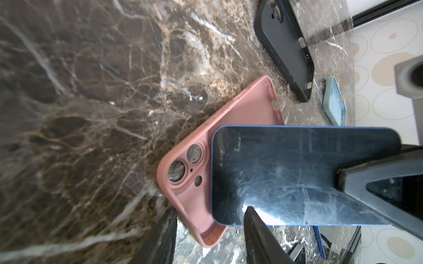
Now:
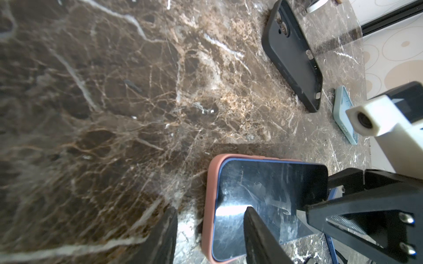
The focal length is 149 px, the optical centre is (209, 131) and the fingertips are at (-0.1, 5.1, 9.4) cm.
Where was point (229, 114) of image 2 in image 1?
[218, 101]
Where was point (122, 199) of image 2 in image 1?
[101, 193]
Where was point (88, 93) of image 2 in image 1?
[53, 73]
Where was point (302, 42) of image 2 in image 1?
[295, 29]
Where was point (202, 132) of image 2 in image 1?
[189, 121]
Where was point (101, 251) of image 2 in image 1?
[77, 250]
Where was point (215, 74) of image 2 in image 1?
[204, 58]
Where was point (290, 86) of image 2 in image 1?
[282, 75]
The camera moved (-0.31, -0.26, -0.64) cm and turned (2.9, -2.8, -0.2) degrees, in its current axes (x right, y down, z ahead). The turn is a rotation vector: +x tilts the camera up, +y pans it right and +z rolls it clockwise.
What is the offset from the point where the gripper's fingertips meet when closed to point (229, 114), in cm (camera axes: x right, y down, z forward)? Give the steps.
Same point in image 1: (218, 101)
Lens distortion: small
With the camera's turn undone = (218, 101) rotated by (-2.9, 2.8, 0.2) degrees = (225, 109)
Parallax in y = 109 - 114 = -5 px, too small to triangulate
Estimated depth ~ 13.4 cm
Right of the camera = (x - centre x) * depth / focal length = (229 - 209) * 13.4 / 149 = 1.8 cm
Down from the camera = (y - centre y) * depth / focal length = (114 - 131) * 13.4 / 149 = -1.5 cm
Offset = (right, down, depth) - fingertips = (1.8, -1.5, 13.4) - (-0.1, 5.1, 9.4) = (1.9, -6.6, 4.0) cm
Between the fingers? no
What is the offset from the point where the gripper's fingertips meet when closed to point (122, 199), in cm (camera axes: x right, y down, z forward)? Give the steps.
Same point in image 1: (101, 193)
Lens distortion: small
With the camera's turn undone = (101, 193) rotated by (-2.9, 2.8, 0.2) degrees = (109, 199)
Parallax in x = 109 - 122 = -13 px
Pixels from centre = 109 - 209 = -100 px
Depth = (focal length * move right - pixels from centre * move ahead) / parallax = (149 * (-0.31) - (-100) * (-0.64)) / (-13) = (-46.19 - 64) / (-13) = -110.19 / (-13) = 8.5 cm
Right of the camera ~ -4.9 cm
Down from the camera ~ 3.6 cm
Offset = (right, down, depth) - fingertips = (-4.9, 3.6, 8.5) - (-0.1, 5.1, 9.4) = (-4.8, -1.5, -0.9) cm
Between the fingers? maybe
